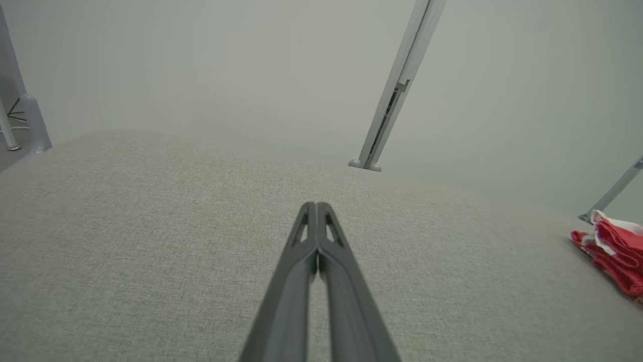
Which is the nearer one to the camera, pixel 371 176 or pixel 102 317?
pixel 102 317

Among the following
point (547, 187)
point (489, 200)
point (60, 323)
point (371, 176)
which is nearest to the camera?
point (60, 323)

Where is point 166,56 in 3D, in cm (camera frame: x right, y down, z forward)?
(-39.7, -34.5, 61.7)

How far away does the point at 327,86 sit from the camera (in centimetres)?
67.8

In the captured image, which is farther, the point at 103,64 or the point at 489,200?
the point at 103,64

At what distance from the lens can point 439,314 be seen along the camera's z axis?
213mm

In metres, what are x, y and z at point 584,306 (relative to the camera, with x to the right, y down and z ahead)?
(0.314, 0.140, 0.271)

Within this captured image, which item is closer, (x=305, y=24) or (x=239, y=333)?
(x=239, y=333)

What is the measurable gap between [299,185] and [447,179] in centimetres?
70.2

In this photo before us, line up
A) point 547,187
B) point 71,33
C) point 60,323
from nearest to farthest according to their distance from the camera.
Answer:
1. point 60,323
2. point 71,33
3. point 547,187

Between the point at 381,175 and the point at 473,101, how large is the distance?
0.50 m

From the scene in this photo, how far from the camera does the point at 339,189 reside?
35.2 cm

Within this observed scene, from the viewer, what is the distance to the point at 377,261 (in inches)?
9.70

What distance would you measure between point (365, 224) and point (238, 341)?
0.594 feet

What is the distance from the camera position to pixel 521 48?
2.100 feet

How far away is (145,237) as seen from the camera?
0.21 meters

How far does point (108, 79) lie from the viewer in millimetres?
636

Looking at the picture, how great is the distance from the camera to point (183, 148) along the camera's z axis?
363 millimetres

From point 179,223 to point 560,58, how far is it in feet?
3.29

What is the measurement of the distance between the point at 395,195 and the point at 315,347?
26.9 cm

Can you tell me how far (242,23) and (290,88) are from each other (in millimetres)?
185

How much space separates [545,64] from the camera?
66.2 cm

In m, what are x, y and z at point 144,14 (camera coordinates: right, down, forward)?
(-0.423, -0.421, 0.567)
